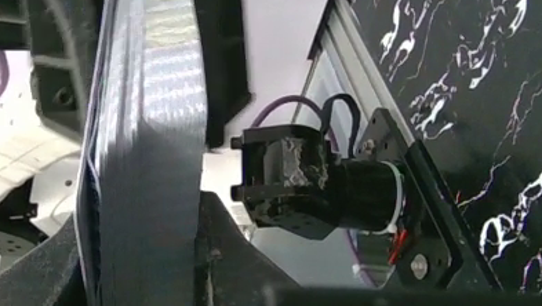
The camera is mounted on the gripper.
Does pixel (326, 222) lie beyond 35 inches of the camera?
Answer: no
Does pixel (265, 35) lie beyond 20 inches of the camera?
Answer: yes
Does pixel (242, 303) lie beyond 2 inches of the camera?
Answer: yes
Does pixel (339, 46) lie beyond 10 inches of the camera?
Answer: yes
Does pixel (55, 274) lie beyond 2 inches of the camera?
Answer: yes
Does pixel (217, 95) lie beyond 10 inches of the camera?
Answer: no
